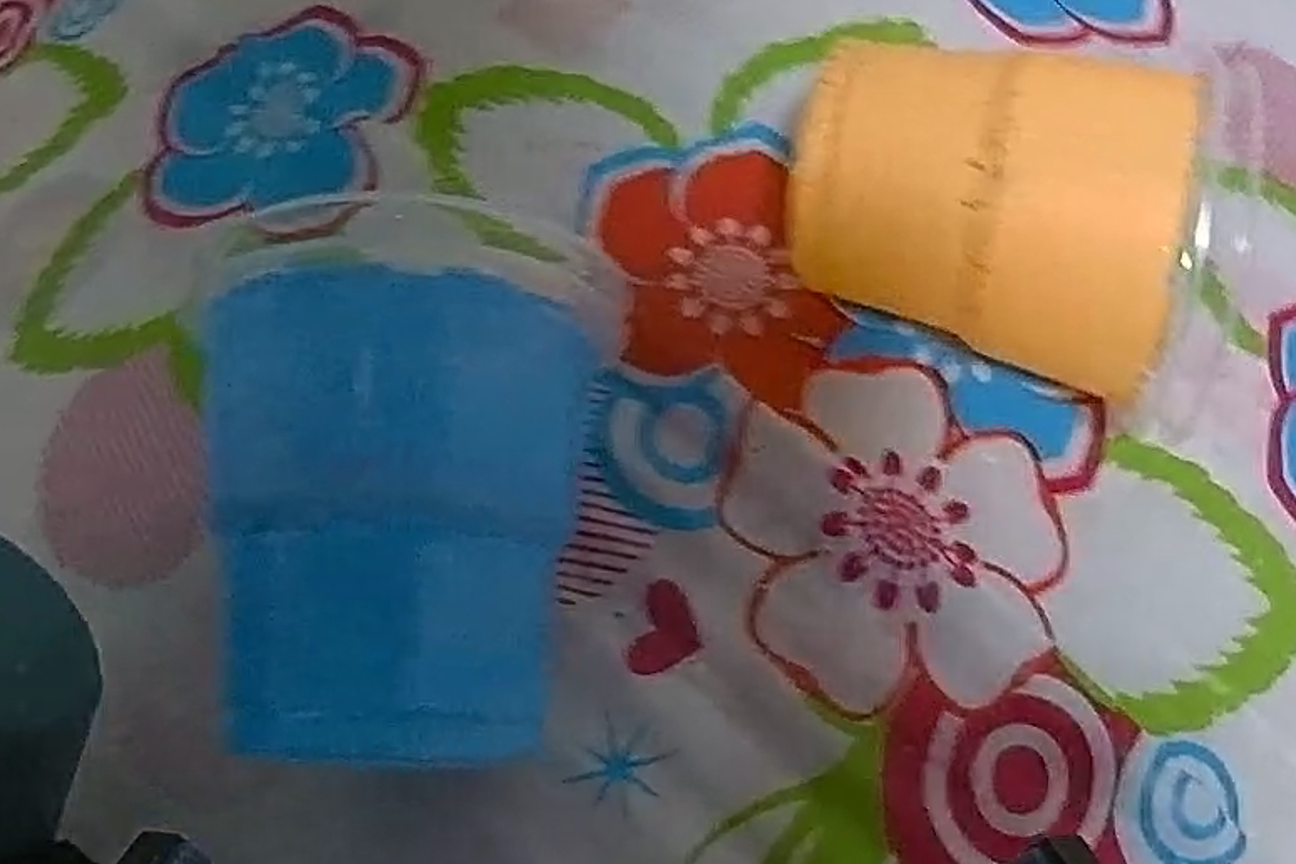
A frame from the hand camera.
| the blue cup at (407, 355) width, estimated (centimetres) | 6 |
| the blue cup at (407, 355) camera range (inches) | 6 |
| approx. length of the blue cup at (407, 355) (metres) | 0.08 |
